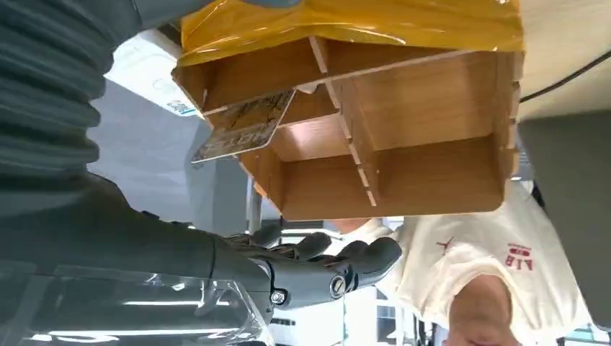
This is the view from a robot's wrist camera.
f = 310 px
(1) Say the depth of the surface at <279, 102>.
Solution: Approximately 18.3 cm
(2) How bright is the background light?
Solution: The background is very bright, with some areas washed out to white.
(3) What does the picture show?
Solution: A dark robotic hand and arm are near a wooden box with compartments and a card at its edge, with a person in a light shirt in the background.
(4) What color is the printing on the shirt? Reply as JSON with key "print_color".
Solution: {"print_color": "red"}
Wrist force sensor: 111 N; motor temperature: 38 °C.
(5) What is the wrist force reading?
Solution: The wrist force sensor reads 111 N.
(6) Compute the depth of the surface at <500, 179> in camera coordinates.
Solution: Approximately 23.3 cm
